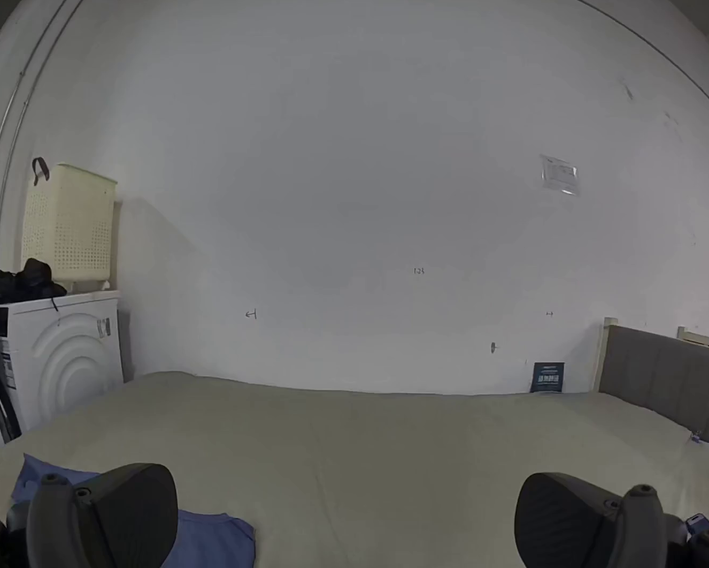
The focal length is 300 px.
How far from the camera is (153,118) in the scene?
1.163m

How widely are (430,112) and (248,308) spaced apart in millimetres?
1118

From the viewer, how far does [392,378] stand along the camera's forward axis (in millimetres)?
1154

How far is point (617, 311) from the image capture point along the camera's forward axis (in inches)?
45.69

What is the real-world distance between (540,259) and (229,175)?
1.359 metres

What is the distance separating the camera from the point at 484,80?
117.1 cm

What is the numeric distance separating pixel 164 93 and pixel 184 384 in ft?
4.619

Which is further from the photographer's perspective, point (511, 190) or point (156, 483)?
point (511, 190)

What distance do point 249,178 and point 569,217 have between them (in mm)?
1407

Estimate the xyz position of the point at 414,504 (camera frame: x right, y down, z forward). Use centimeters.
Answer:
(11.4, 40.2, 45.4)

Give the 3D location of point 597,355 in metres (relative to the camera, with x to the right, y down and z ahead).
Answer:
(1.174, 0.293, 1.131)

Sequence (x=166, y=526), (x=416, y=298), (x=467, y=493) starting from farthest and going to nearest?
(x=416, y=298)
(x=467, y=493)
(x=166, y=526)

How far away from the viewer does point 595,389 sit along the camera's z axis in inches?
42.72

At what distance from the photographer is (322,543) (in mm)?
345

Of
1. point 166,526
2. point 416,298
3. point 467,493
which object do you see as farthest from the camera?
point 416,298

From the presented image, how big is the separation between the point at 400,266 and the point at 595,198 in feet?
3.547

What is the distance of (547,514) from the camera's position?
0.055 metres

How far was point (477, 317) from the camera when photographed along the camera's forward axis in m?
1.162

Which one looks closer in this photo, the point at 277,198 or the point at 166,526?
the point at 166,526

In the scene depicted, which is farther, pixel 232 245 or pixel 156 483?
pixel 232 245

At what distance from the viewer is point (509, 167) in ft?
3.841

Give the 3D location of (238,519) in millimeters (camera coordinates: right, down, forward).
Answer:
(-186, 365, 356)

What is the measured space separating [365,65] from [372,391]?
1.425 meters
